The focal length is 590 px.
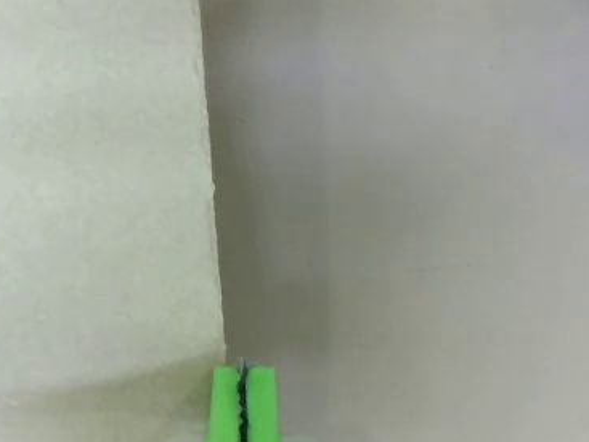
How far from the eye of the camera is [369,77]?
182 millimetres

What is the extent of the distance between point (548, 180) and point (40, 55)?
0.163 meters

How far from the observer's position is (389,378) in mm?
210

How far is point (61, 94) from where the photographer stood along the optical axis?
118mm

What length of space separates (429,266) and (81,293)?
11.9 centimetres

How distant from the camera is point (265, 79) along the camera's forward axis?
182mm

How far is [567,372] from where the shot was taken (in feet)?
0.691

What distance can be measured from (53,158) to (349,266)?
109mm

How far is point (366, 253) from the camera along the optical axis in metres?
0.197

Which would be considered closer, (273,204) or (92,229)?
(92,229)

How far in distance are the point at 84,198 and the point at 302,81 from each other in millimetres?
86

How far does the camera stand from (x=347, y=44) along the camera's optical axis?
179 mm

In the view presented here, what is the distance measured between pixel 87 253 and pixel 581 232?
6.59 inches

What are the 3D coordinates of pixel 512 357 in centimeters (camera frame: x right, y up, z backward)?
(8.4, -5.0, -20.9)

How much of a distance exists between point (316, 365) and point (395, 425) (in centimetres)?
4.2

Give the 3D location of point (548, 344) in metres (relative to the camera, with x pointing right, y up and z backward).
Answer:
(0.099, -0.046, -0.208)

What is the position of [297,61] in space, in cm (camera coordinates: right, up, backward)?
(0.2, 5.0, -18.1)

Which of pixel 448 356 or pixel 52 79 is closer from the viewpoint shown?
pixel 52 79

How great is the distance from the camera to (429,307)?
0.203 metres

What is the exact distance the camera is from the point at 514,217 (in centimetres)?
19.5
